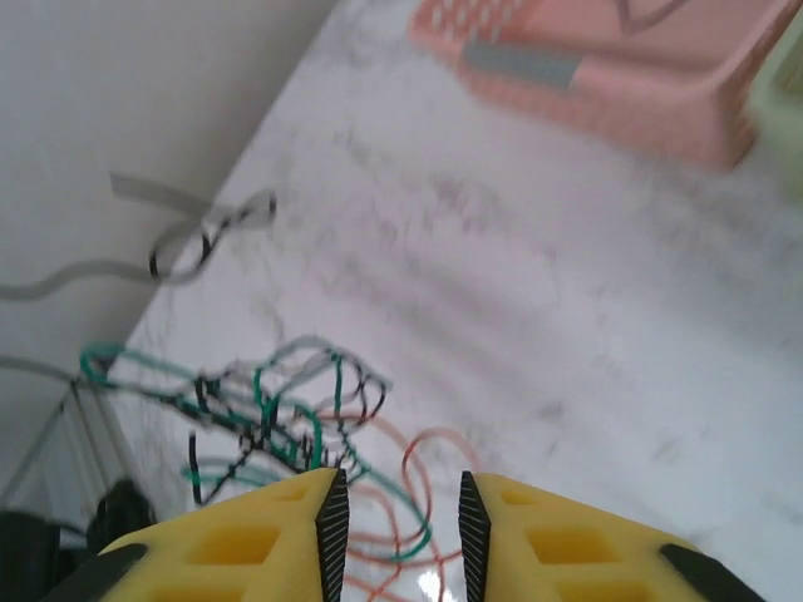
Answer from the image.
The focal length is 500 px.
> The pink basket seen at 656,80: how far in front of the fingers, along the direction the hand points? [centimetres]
15.6 cm
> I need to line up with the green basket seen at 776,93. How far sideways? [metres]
right by 0.133 m
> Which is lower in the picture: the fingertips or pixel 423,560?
pixel 423,560
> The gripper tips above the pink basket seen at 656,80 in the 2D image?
no
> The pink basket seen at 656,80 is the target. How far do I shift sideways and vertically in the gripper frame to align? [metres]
right by 0.104 m / up by 0.067 m
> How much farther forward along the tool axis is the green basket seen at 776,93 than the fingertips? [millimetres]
125 mm
